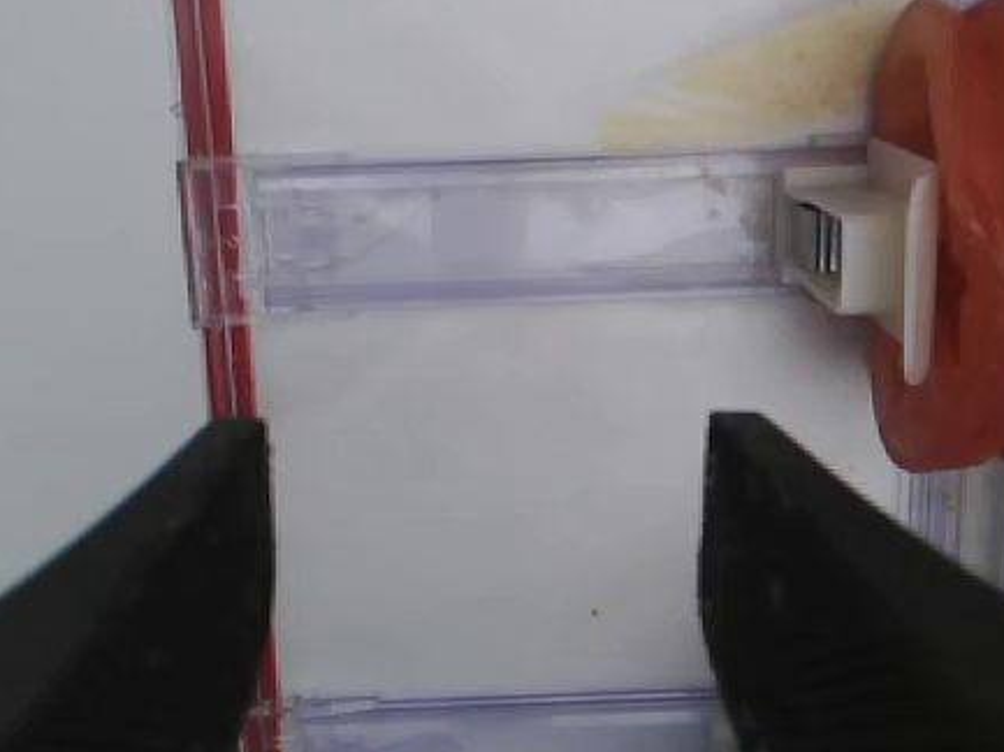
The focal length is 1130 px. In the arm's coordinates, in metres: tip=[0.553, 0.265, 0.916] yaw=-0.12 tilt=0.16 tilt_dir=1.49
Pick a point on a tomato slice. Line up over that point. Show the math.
Tomato slice: at (937, 110)
Going straight down, the gripper lands at: (483, 223)
Error right in the image ≈ 0.082 m
Error up in the image ≈ 0.031 m
Image right, in the arm's axes = (cos(yaw), sin(yaw)) = (cos(-0.12), sin(-0.12)) = (0.993, -0.120)
Image up, in the arm's axes = (-sin(yaw), cos(yaw)) = (0.120, 0.993)
Move = error right × image right + error up × image up = 0.082 × (0.993, -0.120) + 0.031 × (0.120, 0.993) = (0.085, 0.021) m
Goal = tip + move = (0.553, 0.265) + (0.085, 0.021) = (0.638, 0.286) m
Distance to move = √(0.085² + 0.021²) = 0.088 m
Lined up before the move (within 0.02 m)? 0.088 ≥ 0.02, so no
